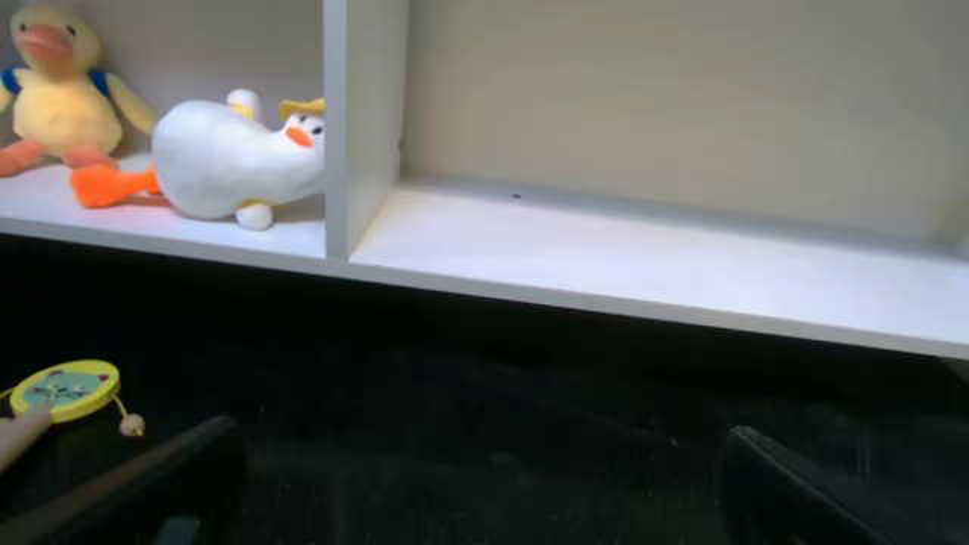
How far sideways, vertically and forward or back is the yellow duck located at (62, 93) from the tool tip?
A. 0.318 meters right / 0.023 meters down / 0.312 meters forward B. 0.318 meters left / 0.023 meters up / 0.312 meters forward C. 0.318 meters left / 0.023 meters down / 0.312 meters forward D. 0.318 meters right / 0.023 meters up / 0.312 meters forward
B

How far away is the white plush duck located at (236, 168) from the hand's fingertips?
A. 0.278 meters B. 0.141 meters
A

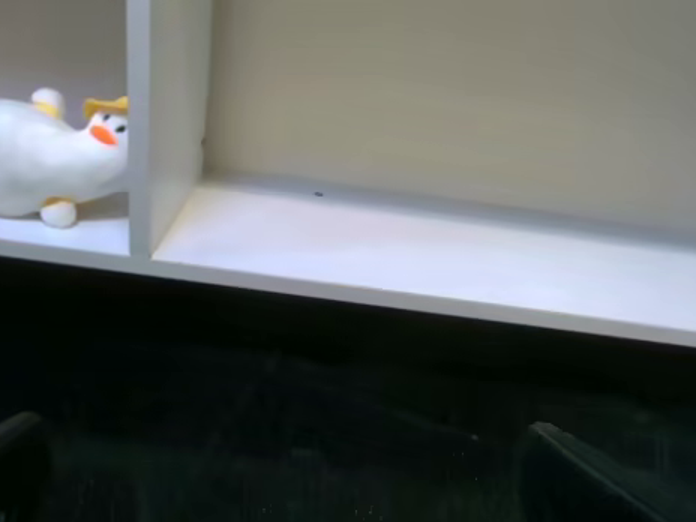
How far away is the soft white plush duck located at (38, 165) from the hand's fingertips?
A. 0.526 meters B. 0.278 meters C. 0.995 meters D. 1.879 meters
B

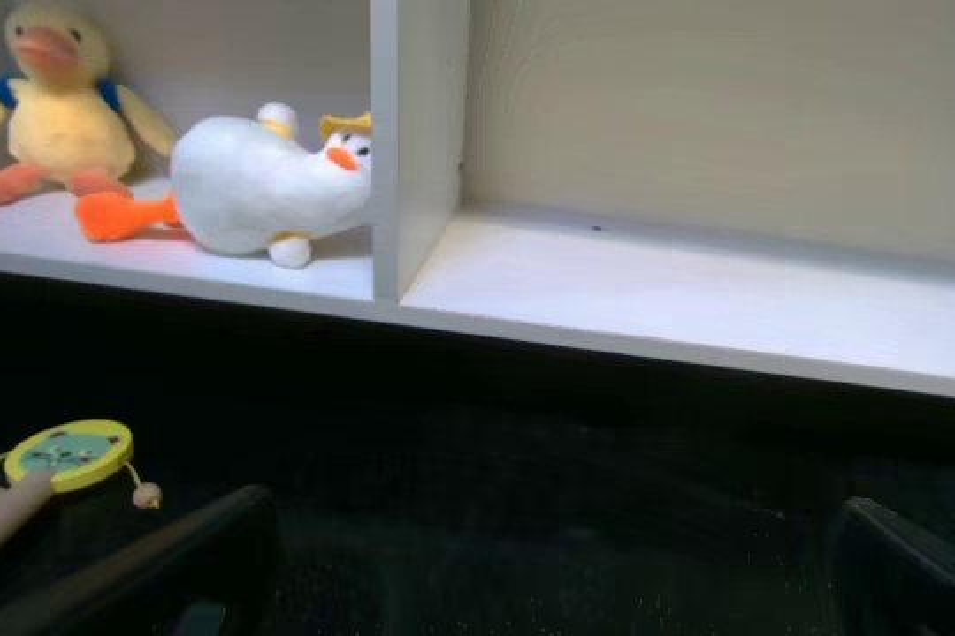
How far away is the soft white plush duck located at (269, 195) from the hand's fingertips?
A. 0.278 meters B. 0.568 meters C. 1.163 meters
A

